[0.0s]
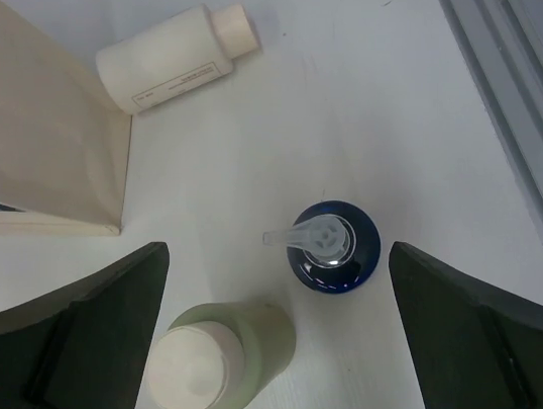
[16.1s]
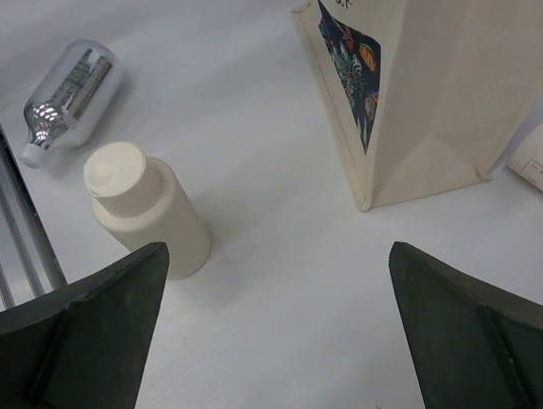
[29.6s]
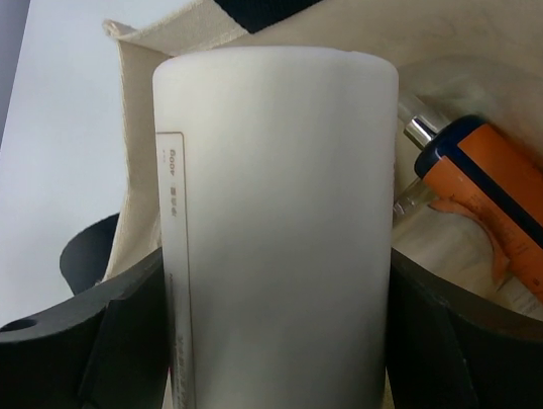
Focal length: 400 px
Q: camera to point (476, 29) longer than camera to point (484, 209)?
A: nope
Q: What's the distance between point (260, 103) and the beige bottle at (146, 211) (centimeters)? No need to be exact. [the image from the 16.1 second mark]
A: 26
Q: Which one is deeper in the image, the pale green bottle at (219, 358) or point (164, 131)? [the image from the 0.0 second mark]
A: point (164, 131)
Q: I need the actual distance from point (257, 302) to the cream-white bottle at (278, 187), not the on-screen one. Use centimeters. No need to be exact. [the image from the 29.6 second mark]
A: 3
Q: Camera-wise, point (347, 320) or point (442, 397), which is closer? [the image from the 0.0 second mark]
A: point (442, 397)
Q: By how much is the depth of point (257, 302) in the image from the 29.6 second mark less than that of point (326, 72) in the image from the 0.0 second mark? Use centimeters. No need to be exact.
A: 32
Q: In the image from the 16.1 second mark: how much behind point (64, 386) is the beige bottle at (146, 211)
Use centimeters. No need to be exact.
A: 22
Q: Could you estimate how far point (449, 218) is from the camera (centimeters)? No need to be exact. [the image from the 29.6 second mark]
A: 25
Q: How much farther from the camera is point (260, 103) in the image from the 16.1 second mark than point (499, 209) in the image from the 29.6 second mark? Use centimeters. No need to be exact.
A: 27
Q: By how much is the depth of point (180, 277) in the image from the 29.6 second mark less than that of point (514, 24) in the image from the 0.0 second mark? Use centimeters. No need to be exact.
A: 28
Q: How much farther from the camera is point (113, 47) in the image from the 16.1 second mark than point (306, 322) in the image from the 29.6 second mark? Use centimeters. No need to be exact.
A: 49
